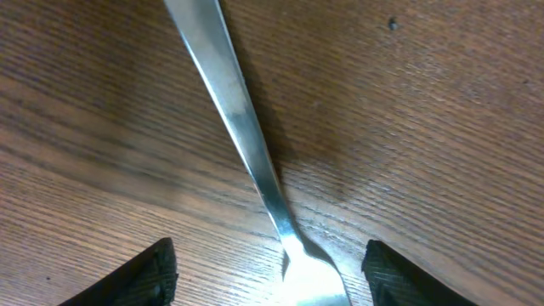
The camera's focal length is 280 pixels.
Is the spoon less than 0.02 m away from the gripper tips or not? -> no
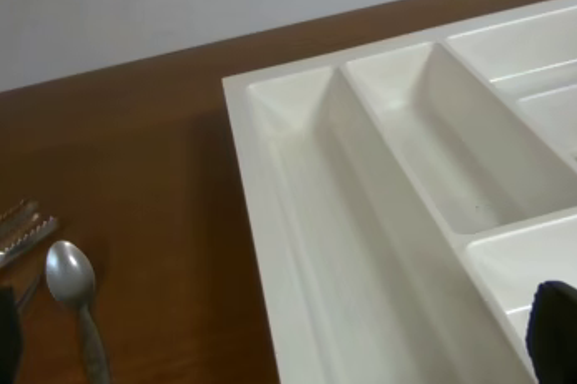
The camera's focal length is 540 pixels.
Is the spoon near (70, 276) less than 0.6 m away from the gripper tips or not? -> yes
